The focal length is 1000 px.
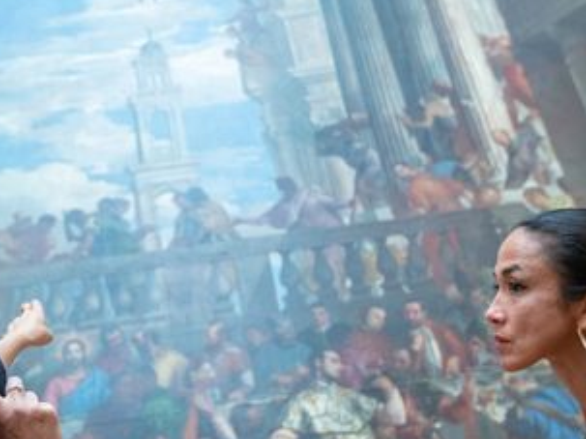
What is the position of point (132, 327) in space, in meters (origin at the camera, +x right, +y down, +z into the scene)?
(-0.92, 0.62, 5.68)

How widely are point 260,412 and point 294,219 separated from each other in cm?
127

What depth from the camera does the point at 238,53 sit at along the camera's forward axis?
6726mm

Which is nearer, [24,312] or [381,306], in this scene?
[24,312]

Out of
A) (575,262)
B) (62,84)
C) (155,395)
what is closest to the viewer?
(575,262)

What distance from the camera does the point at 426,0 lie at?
693 centimetres

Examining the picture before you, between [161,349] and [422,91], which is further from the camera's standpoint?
[422,91]

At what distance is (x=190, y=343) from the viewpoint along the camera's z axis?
18.5 feet

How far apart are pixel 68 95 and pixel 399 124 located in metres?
2.13

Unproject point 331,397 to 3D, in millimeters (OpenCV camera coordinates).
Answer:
(206, 967, 5460)

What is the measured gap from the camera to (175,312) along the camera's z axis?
226 inches

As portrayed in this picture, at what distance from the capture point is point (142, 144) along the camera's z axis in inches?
251

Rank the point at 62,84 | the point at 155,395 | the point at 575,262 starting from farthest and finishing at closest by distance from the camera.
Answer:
the point at 62,84
the point at 155,395
the point at 575,262

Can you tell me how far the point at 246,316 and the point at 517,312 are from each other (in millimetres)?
3671

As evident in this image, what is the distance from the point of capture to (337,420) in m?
5.38

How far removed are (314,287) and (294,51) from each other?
1.73 m

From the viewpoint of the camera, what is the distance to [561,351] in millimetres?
2126

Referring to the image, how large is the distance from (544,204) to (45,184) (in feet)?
9.86

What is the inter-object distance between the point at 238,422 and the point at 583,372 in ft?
11.4

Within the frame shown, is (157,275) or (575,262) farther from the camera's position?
(157,275)

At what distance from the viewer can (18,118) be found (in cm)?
642

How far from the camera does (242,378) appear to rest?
552cm

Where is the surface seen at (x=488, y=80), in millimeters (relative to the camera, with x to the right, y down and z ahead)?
(1212, -867, 6673)
